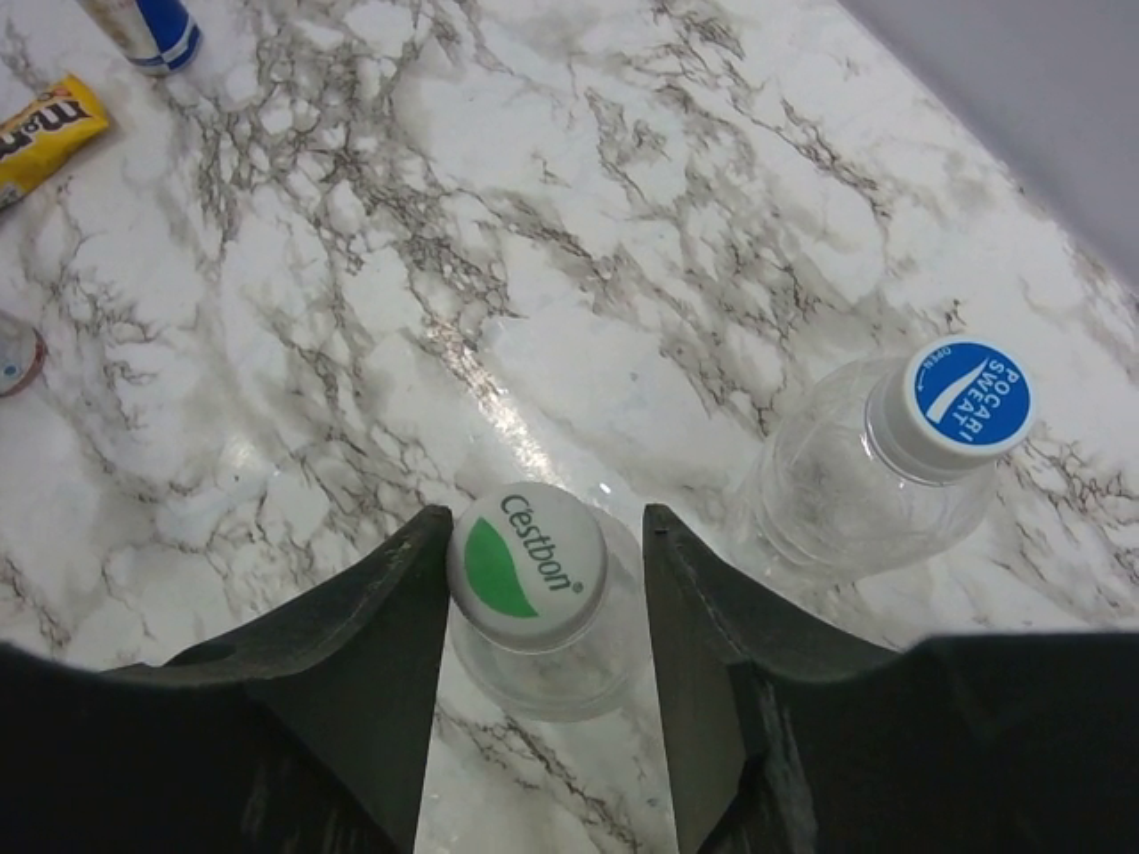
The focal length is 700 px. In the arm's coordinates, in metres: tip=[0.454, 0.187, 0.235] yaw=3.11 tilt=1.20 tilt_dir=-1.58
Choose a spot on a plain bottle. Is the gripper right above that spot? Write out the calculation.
Plain bottle: pixel (851, 495)
Where the gripper would land: (545, 523)
Offset right in the image ≈ 0.080 m
Offset up in the image ≈ 0.015 m
Image right, in the arm's axes = (cos(yaw), sin(yaw)) = (cos(3.11), sin(3.11)) = (-1.000, 0.032)
Image up, in the arm's axes = (-sin(yaw), cos(yaw)) = (-0.032, -1.000)
Move = offset right * image right + offset up * image up = 0.080 * (-1.000, 0.032) + 0.015 * (-0.032, -1.000) = (-0.080, -0.012) m
New position = tip + move = (0.454, 0.187) + (-0.080, -0.012) = (0.374, 0.175) m
Distance to move = sqrt((-0.080)^2 + (-0.012)^2) = 0.081 m
Lined up (within 0.02 m)? 0.081 >= 0.02, so no
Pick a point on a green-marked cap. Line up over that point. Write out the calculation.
Green-marked cap: pixel (525, 566)
Where the gripper would land: (545, 523)
Offset right in the image ≈ -0.004 m
Offset up in the image ≈ -0.009 m
Image right, in the arm's axes = (cos(yaw), sin(yaw)) = (cos(3.11), sin(3.11)) = (-1.000, 0.032)
Image up, in the arm's axes = (-sin(yaw), cos(yaw)) = (-0.032, -1.000)
Move = offset right * image right + offset up * image up = -0.004 * (-1.000, 0.032) + (-0.009) * (-0.032, -1.000) = (0.004, 0.009) m
New position = tip + move = (0.454, 0.187) + (0.004, 0.009) = (0.458, 0.196) m
Distance to move = sqrt(0.004^2 + 0.009^2) = 0.010 m
Lined up before moving (within 0.02 m)? 0.010 < 0.02, so yes
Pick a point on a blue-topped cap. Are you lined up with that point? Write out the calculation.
Blue-topped cap: pixel (961, 401)
Where the gripper would land: (545, 523)
Offset right in the image ≈ 0.091 m
Offset up in the image ≈ 0.025 m
Image right, in the arm's axes = (cos(yaw), sin(yaw)) = (cos(3.11), sin(3.11)) = (-1.000, 0.032)
Image up, in the arm's axes = (-sin(yaw), cos(yaw)) = (-0.032, -1.000)
Move = offset right * image right + offset up * image up = 0.091 * (-1.000, 0.032) + 0.025 * (-0.032, -1.000) = (-0.092, -0.022) m
New position = tip + move = (0.454, 0.187) + (-0.092, -0.022) = (0.362, 0.165) m
Distance to move = sqrt((-0.092)^2 + (-0.022)^2) = 0.095 m
Lined up (within 0.02 m)? 0.095 >= 0.02, so no
